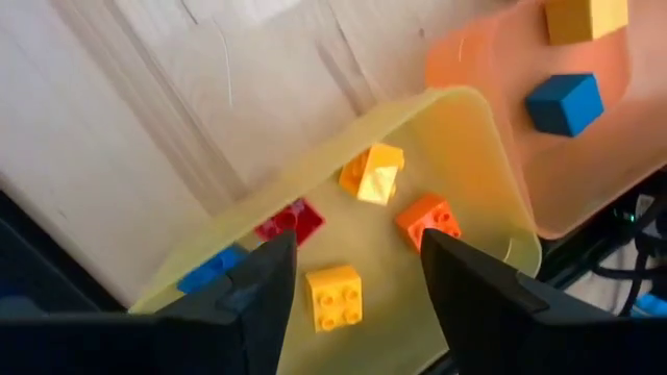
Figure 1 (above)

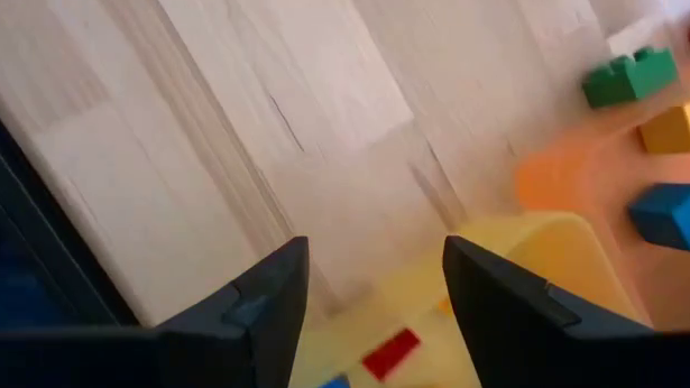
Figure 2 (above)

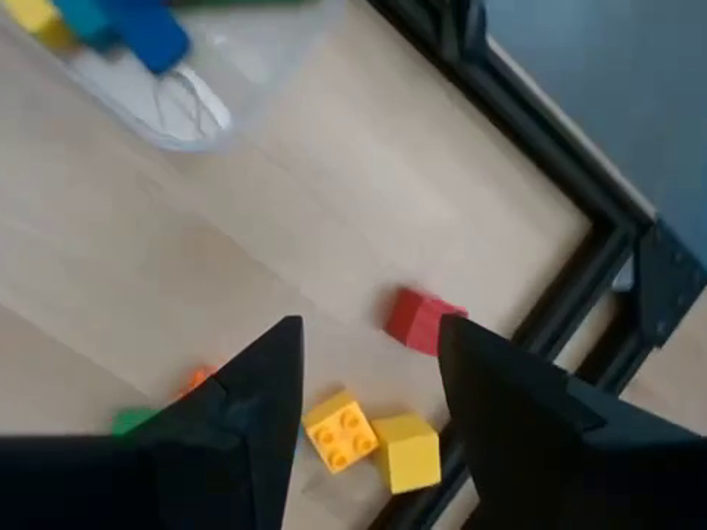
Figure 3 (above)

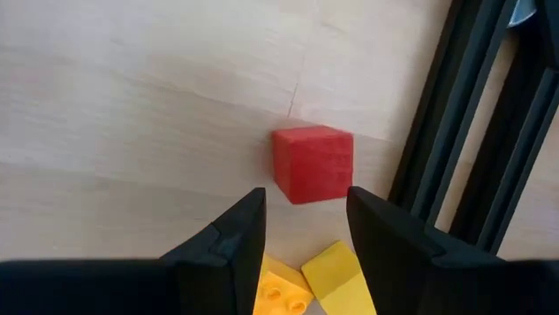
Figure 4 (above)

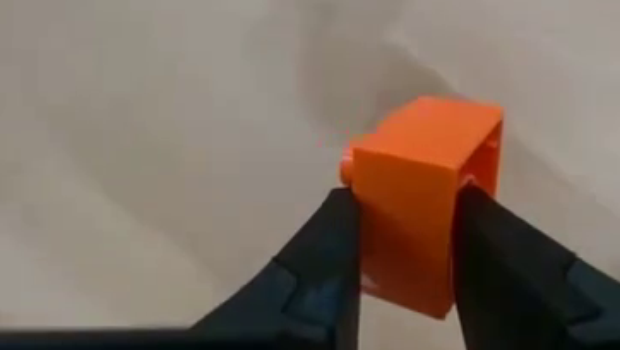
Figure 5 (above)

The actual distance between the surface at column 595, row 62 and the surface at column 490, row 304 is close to 6.5 inches.
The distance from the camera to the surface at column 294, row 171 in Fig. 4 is 4.8 inches.
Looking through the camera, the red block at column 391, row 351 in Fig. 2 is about 7.7 inches away.
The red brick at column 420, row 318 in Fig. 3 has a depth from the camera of 10.2 inches.
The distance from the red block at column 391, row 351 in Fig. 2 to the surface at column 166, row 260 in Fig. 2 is 5.1 inches.
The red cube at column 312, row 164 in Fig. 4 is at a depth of 4.9 inches.
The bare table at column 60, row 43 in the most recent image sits 10.4 inches from the camera.
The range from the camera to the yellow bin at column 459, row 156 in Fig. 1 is 7.6 inches.
